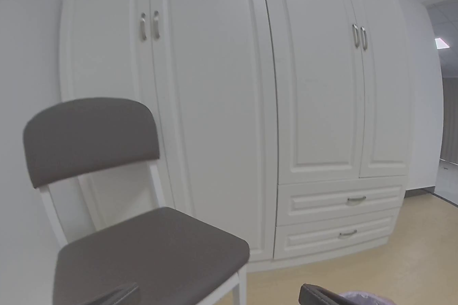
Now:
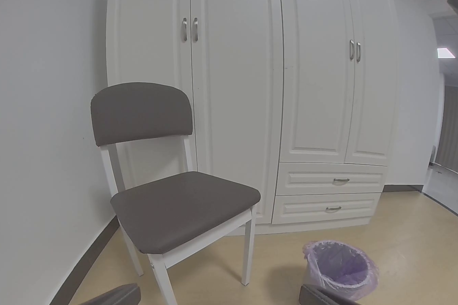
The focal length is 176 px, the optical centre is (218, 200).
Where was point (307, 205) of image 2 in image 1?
[316, 233]
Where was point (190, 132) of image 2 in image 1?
[156, 157]
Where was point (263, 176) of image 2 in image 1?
[258, 204]
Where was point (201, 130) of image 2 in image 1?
[172, 152]
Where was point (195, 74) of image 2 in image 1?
[160, 80]
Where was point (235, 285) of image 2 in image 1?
out of view
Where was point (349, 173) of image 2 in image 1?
[365, 189]
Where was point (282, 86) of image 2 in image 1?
[275, 86]
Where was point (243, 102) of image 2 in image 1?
[225, 111]
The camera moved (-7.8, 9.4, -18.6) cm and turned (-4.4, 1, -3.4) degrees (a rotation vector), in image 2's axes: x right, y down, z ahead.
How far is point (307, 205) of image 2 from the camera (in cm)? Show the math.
Same point in image 1: (316, 233)
Lens distortion: too large to triangulate
Depth by eye ≈ 95.0 cm
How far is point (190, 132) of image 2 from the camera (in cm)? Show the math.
Same point in image 1: (156, 157)
Lens distortion: small
Corrected for the turn = (156, 157) rotated by (4.4, -1, 3.4) degrees = (154, 138)
Parallax in x = 154 - 190 = -36 px
Pixels from centre = 154 - 218 = -64 px
Depth = (focal length × move right - pixels from centre × move ahead) / parallax = (176 × (-7.8) - (-64) × (-18.6)) / (-36) = (-1372.8 - 1190.4) / (-36) = -2563.2 / (-36) = 71.2 cm
